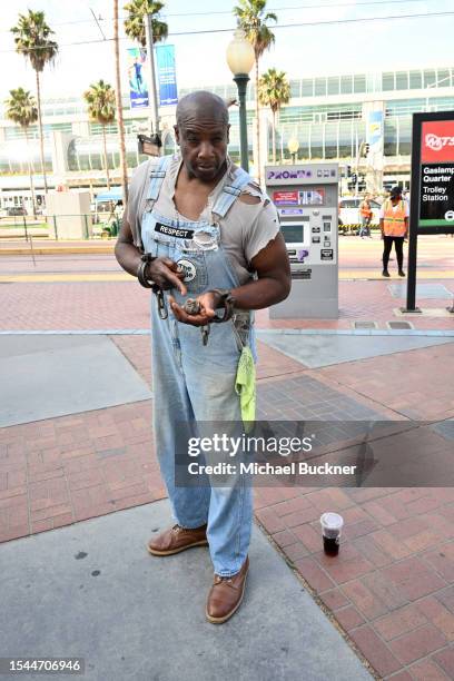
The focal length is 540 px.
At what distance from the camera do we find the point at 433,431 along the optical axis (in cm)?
384

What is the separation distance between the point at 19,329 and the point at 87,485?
4.77 metres

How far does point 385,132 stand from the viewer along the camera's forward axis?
167 feet

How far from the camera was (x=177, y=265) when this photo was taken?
1985mm

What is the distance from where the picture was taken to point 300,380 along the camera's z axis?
16.3 feet

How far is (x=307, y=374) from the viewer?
5.13 metres

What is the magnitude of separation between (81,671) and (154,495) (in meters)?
1.21

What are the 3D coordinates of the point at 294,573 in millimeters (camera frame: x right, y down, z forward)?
(308, 1067, 2473)

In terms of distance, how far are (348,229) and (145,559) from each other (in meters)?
23.8

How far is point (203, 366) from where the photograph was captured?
7.11 ft

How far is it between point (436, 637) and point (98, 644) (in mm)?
1313

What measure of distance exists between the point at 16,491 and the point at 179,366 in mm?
1634

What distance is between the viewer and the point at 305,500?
305cm

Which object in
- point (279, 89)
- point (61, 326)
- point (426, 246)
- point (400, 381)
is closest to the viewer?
point (400, 381)

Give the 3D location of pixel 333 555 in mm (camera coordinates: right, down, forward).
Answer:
(505, 1023, 2566)

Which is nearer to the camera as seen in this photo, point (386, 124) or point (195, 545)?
point (195, 545)

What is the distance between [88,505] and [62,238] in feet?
78.8

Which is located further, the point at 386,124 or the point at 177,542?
the point at 386,124

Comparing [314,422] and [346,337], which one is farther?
[346,337]

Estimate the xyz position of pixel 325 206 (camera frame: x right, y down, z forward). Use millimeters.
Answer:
(1330, -1810, 7293)

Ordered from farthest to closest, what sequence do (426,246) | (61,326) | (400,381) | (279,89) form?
(279,89), (426,246), (61,326), (400,381)

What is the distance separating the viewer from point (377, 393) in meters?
4.61

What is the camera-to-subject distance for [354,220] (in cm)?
2609
